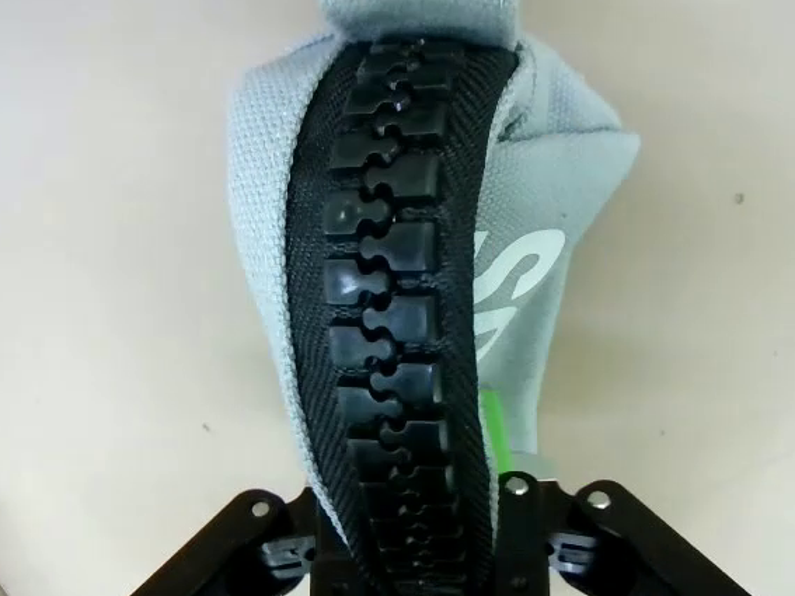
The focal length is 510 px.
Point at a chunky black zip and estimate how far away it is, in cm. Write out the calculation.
Pixel: (391, 145)
Opposite edges: (291, 317), (471, 325)
Apparent span = √((471 - 291)² + (325 - 317)²) = 180 px
Real span ≈ 2.4 cm
Depth = focal length × real span / apparent span = 510 × 2.4 / 180 = 6.8 cm
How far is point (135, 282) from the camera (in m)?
0.156
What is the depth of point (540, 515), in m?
0.100
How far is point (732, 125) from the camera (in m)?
0.121
